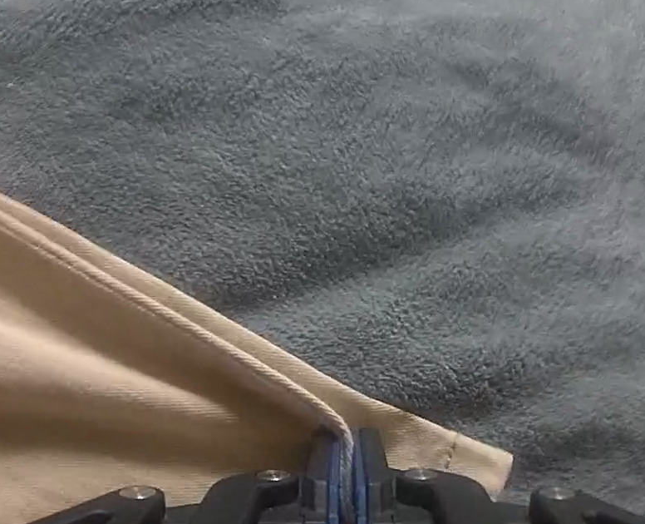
Estimate the extra distance from the camera to the spot at (638, 443) compared with the spot at (289, 437). Answer: Around 1.2 inches.
Estimate the extra distance from the camera to the spot at (309, 239) compared with the spot at (36, 301). Answer: Around 1.6 inches.
Depth to the spot at (393, 429), please. Answer: Around 6.2 inches.
Nearer to camera: the spot at (92, 260), or the spot at (247, 493)? Answer: The spot at (247, 493).
